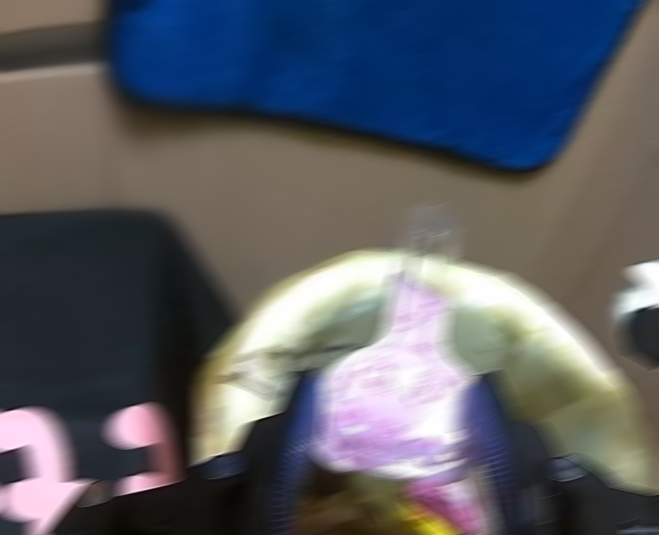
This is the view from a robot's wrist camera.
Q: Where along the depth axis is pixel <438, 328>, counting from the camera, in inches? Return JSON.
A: {"answer_in": 5.3}
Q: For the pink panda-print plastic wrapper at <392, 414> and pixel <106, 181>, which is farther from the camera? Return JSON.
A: {"answer": "pixel <106, 181>"}
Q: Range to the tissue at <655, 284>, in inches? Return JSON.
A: {"answer_in": 5.1}
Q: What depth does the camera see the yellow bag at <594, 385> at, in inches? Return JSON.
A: {"answer_in": 9.1}
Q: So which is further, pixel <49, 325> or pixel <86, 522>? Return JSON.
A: {"answer": "pixel <49, 325>"}
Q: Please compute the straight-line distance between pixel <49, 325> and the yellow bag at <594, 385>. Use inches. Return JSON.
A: {"answer_in": 12.5}
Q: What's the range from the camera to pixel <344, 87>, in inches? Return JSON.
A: {"answer_in": 10.6}
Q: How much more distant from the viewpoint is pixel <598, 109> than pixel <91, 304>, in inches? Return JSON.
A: {"answer_in": 4.1}
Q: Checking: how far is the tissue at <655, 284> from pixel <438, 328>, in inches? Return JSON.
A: {"answer_in": 3.4}
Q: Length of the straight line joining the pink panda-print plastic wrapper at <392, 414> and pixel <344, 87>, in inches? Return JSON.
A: {"answer_in": 8.7}
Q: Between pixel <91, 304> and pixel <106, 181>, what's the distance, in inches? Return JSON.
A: {"answer_in": 3.9}
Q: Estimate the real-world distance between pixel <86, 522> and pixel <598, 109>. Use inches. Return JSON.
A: {"answer_in": 16.9}
